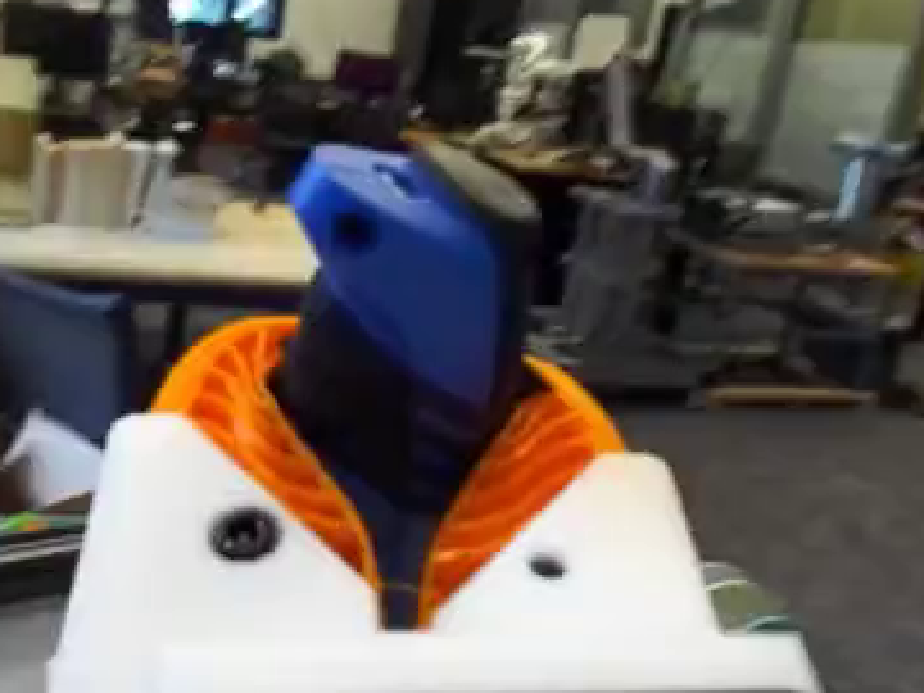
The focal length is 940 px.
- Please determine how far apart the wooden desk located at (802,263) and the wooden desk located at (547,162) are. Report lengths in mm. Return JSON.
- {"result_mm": 1236}
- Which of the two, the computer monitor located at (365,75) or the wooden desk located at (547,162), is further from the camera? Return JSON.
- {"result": "computer monitor"}
